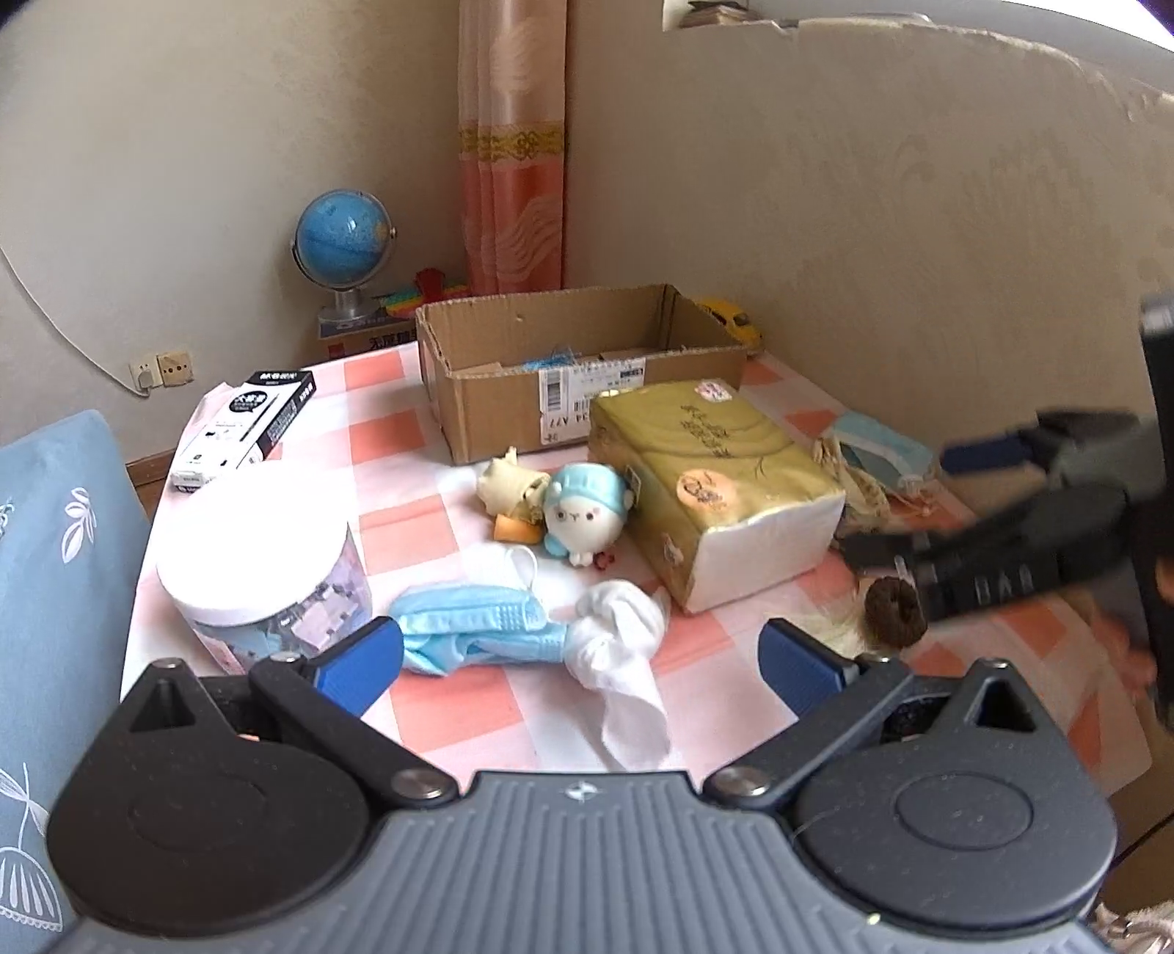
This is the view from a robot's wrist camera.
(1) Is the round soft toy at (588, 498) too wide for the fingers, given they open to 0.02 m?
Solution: yes
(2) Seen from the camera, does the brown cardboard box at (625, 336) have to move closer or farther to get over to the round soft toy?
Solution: closer
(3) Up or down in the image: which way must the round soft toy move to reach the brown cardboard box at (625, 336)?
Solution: up
